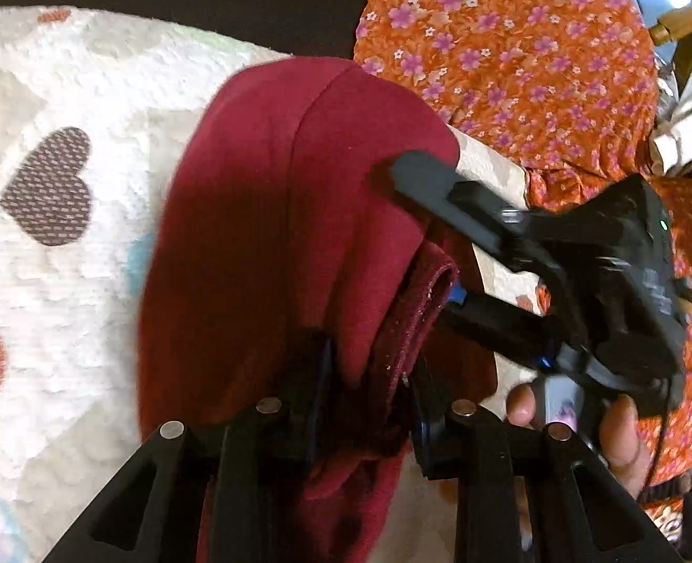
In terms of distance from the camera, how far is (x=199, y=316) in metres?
0.124

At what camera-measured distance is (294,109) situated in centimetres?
12.5

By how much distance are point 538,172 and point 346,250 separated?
0.638 meters

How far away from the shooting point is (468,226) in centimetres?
9.6

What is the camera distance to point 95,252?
141mm

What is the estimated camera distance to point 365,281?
10.3 centimetres

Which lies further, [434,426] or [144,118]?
[144,118]

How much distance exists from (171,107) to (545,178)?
677mm

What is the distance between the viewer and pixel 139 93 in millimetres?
170

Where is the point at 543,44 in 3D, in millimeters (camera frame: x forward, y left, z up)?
(273, -250, 308)

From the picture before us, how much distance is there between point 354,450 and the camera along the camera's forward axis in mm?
95

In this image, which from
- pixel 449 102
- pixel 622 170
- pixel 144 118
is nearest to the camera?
pixel 144 118

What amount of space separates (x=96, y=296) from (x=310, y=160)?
0.135m

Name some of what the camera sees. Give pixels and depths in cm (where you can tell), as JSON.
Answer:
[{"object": "maroon garment", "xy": [276, 202], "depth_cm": 12.4}, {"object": "heart-print bedspread", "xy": [46, 244]}]

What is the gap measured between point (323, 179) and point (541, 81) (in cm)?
45.2

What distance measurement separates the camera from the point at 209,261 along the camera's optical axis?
125 mm

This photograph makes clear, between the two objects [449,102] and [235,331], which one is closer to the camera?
[235,331]

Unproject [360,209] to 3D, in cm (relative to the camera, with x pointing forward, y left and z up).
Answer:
(11.0, -0.5, 2.5)
